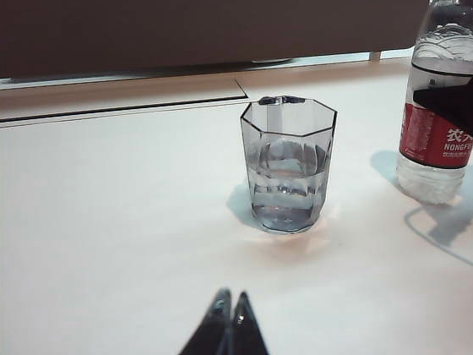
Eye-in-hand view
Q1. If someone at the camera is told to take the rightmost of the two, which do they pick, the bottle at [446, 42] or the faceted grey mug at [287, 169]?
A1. the bottle

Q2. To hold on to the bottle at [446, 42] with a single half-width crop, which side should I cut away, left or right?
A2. left

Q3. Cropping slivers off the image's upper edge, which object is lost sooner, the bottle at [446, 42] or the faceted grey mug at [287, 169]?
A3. the bottle

